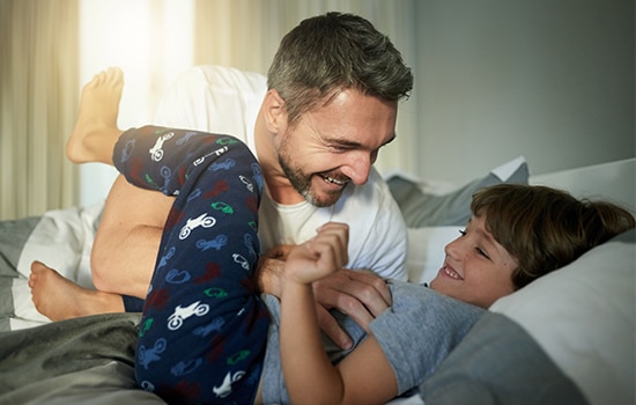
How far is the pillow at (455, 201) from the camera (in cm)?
120.4
